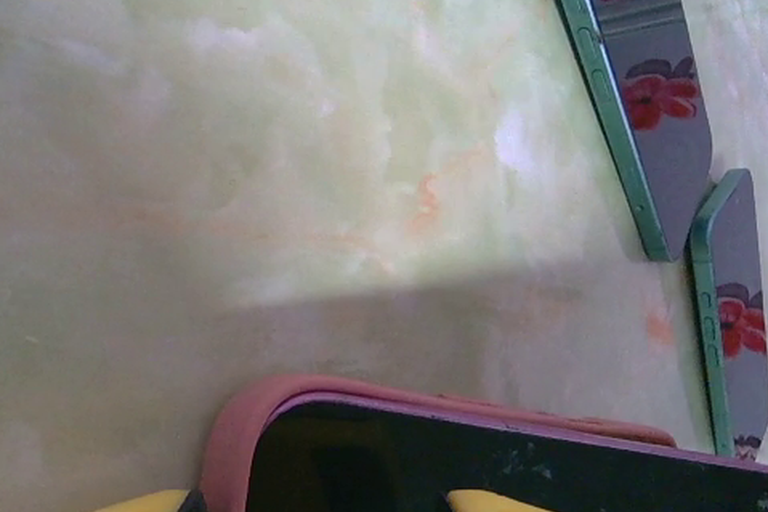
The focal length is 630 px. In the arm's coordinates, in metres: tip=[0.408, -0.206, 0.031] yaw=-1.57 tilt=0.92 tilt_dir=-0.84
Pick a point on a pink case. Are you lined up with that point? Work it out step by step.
Pink case: pixel (244, 419)
Where the gripper would land if lowered straight down: (297, 474)
Offset right in the picture: about -0.008 m
Offset up in the picture: about 0.009 m
Picture right, in the arm's axes = (cos(yaw), sin(yaw)) = (cos(-1.57), sin(-1.57)) = (0.001, -1.000)
Picture up, in the arm's axes = (-sin(yaw), cos(yaw)) = (1.000, 0.001)
Move = offset right * picture right + offset up * picture up = -0.008 * (0.001, -1.000) + 0.009 * (1.000, 0.001) = (0.009, 0.008) m
Target = tip + move = (0.408, -0.206) + (0.009, 0.008) = (0.417, -0.198) m
Length of the move = sqrt(0.009^2 + 0.008^2) = 0.012 m
Lined up (within 0.02 m)? 0.012 < 0.02, so yes
